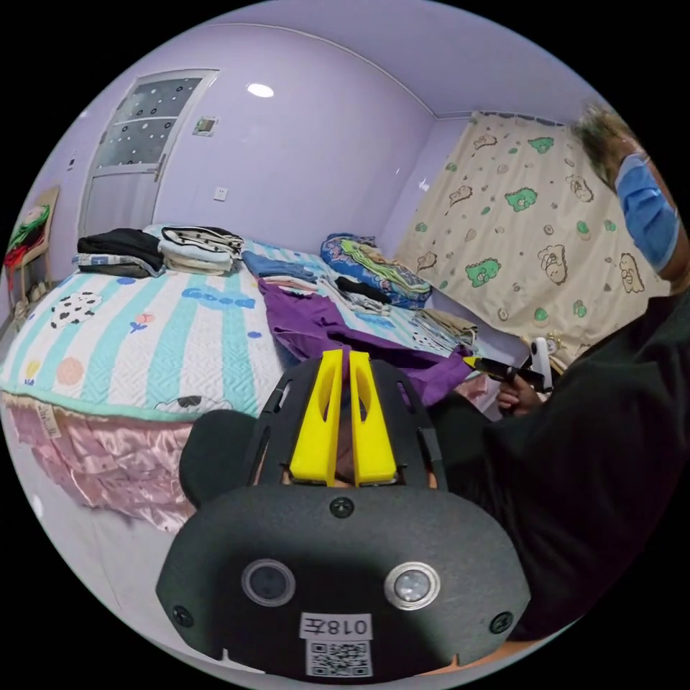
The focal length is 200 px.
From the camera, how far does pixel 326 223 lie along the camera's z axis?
2.095 metres

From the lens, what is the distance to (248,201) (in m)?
1.551

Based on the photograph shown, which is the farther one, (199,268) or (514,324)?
(514,324)

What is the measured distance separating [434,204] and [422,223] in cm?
26.4

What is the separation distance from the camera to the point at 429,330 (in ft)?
4.775

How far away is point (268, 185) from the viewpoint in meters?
1.544

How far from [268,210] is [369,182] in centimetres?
127.3

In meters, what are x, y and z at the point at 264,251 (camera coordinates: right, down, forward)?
(-0.762, -0.906, 1.619)

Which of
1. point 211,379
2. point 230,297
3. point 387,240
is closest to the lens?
point 211,379

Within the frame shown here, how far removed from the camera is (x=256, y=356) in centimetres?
51.4

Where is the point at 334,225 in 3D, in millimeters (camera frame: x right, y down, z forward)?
(-158, -1498, 2144)

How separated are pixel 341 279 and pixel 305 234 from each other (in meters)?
1.177

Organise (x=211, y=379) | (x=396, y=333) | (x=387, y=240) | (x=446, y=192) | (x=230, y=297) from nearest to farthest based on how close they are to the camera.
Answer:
(x=211, y=379) < (x=230, y=297) < (x=396, y=333) < (x=446, y=192) < (x=387, y=240)

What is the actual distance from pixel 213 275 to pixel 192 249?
17.2 centimetres

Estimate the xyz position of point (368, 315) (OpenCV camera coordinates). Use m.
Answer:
(0.130, -0.225, 1.258)

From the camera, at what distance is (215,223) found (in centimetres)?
151.5

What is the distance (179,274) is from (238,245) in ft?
1.085

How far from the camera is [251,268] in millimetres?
1009

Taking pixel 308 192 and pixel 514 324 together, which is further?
pixel 308 192

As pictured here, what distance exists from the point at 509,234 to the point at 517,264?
0.279 m

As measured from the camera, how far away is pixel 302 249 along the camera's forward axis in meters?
2.136

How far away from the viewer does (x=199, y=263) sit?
748 millimetres

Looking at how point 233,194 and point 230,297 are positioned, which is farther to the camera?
point 233,194
